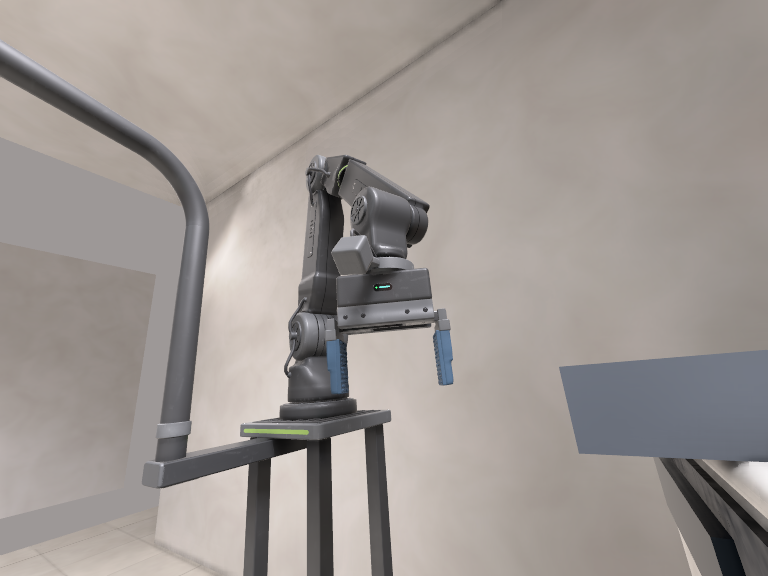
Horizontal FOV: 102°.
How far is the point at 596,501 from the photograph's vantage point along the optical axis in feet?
3.023

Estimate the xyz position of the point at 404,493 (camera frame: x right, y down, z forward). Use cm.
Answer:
(8.3, 83.0, 125.3)

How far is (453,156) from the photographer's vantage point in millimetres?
1454

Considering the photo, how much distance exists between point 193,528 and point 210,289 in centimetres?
161.4

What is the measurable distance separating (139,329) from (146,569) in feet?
10.462

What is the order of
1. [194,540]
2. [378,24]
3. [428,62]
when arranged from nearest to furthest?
[378,24]
[428,62]
[194,540]

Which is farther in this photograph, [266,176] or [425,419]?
[266,176]

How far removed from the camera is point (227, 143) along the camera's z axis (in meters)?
2.200

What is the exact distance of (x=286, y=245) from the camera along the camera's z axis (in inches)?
80.37

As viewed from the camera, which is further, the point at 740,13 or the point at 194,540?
the point at 194,540

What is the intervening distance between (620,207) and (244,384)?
2.128m

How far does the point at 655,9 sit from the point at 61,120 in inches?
121.36

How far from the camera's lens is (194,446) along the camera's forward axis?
2.159 metres

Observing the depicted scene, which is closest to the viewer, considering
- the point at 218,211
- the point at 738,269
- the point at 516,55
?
the point at 738,269

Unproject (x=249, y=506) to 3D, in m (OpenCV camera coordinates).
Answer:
(-0.210, 0.342, 0.485)

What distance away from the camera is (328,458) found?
1.450ft

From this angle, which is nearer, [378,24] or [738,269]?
[738,269]

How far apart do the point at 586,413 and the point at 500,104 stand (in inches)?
59.73

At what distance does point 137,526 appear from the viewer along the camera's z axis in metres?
2.511

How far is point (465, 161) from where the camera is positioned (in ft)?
4.633

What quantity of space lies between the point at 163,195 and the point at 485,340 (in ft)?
9.649

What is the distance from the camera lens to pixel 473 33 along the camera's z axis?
153.7cm

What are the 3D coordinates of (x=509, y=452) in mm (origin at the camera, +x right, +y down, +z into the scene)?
(435, 570, 1075)
